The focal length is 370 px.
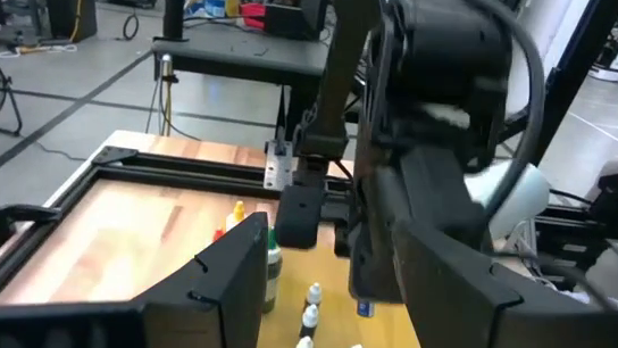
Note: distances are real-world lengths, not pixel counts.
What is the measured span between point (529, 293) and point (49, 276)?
52.2cm

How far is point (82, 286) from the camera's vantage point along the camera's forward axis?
1.425 feet

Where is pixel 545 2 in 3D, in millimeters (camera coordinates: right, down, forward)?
(2213, -1598, 3412)

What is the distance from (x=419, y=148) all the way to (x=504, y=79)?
6.1cm

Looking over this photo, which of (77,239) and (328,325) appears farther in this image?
(77,239)

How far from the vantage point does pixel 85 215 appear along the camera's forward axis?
0.54 meters

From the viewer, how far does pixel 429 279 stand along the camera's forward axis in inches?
3.31

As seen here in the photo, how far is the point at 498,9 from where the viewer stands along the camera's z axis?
0.21 m

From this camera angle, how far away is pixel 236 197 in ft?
2.10

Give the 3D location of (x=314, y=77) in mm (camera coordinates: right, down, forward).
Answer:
(12, -234, 893)

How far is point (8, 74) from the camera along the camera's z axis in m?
2.91

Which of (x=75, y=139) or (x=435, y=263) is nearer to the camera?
(x=435, y=263)

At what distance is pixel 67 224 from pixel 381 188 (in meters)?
0.49

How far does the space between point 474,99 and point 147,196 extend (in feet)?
1.76

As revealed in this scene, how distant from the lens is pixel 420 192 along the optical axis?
0.621 feet

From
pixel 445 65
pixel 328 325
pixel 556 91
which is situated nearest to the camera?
pixel 445 65

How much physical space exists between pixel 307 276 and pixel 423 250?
44.2 cm

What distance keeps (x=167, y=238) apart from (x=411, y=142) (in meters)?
0.43

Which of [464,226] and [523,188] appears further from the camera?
[523,188]

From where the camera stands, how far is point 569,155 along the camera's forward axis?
315.2cm

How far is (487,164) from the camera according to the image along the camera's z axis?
0.717 feet

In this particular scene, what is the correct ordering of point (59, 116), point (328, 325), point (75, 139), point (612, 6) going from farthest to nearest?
point (59, 116) → point (75, 139) → point (612, 6) → point (328, 325)

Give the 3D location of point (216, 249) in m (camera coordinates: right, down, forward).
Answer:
(-0.020, 0.016, 0.078)
